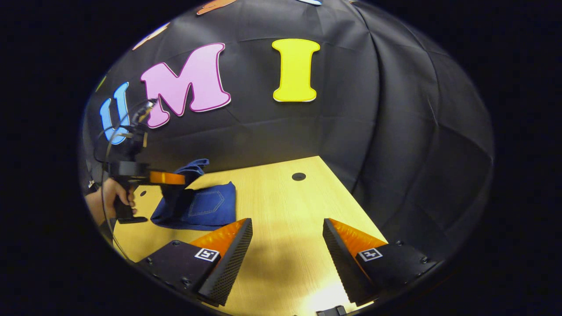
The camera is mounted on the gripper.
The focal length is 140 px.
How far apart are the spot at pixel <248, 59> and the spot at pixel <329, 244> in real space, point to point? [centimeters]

57.4

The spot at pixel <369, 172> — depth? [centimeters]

59.7

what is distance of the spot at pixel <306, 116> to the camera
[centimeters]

52.3

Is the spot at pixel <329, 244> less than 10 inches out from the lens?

Yes

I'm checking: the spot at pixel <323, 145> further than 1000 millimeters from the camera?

No

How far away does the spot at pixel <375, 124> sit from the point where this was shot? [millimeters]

499

